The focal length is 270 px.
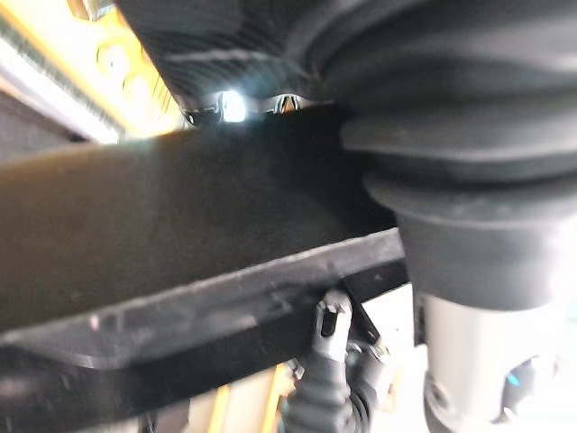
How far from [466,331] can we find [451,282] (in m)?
0.01

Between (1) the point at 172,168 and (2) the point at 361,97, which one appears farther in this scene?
(1) the point at 172,168

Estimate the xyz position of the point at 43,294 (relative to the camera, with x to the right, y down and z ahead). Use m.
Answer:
(-0.063, 0.018, 0.069)

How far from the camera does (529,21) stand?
3.8cm

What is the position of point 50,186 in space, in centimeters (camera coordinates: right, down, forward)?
(-7.0, -1.0, 7.8)

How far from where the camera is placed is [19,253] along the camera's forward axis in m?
0.07

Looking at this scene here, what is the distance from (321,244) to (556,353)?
70mm

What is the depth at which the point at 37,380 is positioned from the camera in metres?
0.13

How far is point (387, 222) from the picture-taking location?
0.244ft

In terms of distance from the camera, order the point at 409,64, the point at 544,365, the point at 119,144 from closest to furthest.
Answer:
the point at 409,64 → the point at 544,365 → the point at 119,144

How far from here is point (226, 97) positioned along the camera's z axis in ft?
0.35

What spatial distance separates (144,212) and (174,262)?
0.057ft

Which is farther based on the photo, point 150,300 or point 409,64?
point 150,300

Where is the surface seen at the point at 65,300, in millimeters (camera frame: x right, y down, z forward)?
(-58, 19, 68)

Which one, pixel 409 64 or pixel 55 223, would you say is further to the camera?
pixel 55 223

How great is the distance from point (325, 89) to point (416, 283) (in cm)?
5.9

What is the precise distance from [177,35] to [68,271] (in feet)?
0.24

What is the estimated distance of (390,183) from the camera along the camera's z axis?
0.07m

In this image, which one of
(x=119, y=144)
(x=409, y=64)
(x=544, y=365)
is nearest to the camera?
(x=409, y=64)

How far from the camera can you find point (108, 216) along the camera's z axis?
0.08 meters

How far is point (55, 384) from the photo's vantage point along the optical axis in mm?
133

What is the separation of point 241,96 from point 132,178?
0.159 feet

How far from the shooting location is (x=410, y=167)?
0.199 ft
